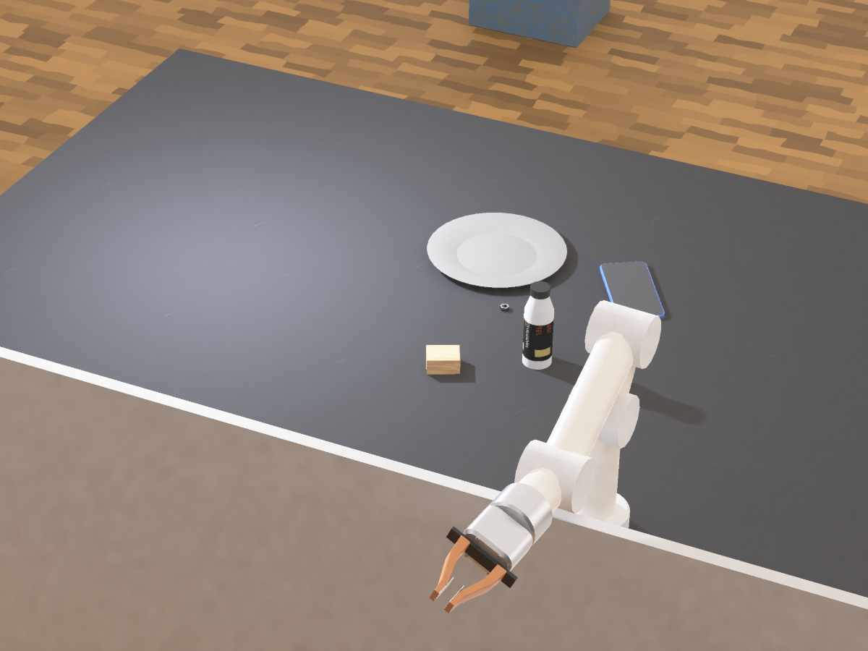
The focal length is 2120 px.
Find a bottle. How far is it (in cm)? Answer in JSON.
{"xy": [538, 328], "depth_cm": 316.7}
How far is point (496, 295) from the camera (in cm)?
337.6
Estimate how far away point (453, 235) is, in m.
3.504
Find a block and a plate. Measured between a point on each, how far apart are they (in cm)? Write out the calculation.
Block: pixel (443, 359), depth ≈ 318.3 cm
Plate: pixel (497, 249), depth ≈ 348.0 cm
Gap across the image ≈ 19.7 cm
Depth gap = 348.0 - 318.3 = 29.7 cm
Total distance = sqrt(gap across the image^2 + depth gap^2) = sqrt(19.7^2 + 29.7^2) = 35.6 cm
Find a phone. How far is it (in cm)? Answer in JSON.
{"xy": [631, 286], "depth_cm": 338.6}
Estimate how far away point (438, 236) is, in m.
3.495
